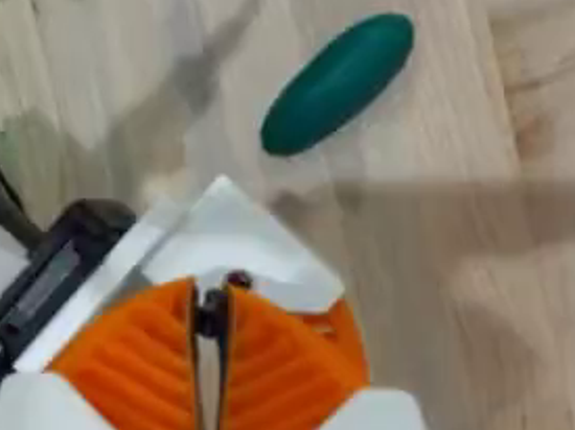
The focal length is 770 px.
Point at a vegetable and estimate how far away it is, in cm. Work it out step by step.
Position in the image: (339, 84)
Endpoints: (268, 153), (407, 14)
Apparent size = sqrt((407 - 268)^2 + (153 - 14)^2) = 197 px
Real size: about 9.1 cm
Distance from the camera = focal length * real size / apparent size = 770 * 9.1 / 197 = 35.6 cm
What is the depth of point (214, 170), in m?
0.413
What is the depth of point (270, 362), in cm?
14.6
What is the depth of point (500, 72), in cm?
37.8
